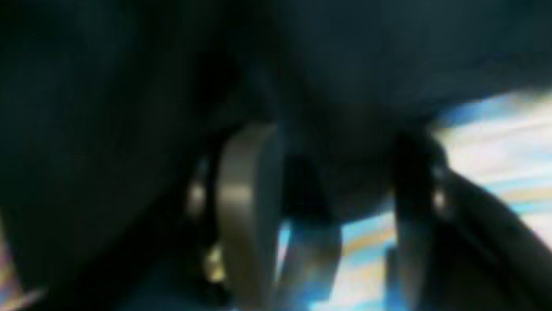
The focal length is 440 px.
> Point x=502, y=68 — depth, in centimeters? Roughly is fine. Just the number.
12
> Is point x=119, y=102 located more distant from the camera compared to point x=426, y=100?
yes
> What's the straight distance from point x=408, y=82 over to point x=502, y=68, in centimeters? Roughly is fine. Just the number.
3
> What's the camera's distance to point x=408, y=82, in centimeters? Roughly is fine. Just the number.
13
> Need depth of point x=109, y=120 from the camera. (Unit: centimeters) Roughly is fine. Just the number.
17
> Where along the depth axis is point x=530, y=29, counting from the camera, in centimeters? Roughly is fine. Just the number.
12
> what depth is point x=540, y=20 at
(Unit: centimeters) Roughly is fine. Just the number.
12
